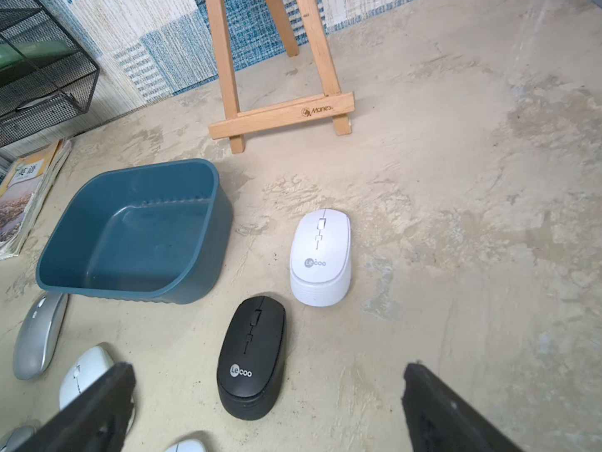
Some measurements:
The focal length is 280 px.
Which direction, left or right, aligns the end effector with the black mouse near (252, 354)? left
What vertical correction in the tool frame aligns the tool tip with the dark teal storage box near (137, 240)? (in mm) down 118 mm
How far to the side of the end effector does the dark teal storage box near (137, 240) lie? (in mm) left 193 mm
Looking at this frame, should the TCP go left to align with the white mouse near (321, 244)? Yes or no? no
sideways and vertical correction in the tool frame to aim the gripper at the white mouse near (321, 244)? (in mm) right 51 mm and down 57 mm
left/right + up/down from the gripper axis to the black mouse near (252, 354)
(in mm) left 16 mm and down 122 mm
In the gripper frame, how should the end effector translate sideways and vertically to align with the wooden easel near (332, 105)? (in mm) right 73 mm and up 55 mm
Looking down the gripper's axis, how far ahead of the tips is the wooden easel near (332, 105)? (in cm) 29.2 cm
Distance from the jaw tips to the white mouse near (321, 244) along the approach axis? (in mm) 182 mm
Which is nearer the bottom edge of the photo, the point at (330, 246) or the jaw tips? the jaw tips
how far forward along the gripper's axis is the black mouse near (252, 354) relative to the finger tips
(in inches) 4.4 in
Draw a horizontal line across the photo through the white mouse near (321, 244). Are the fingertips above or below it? below
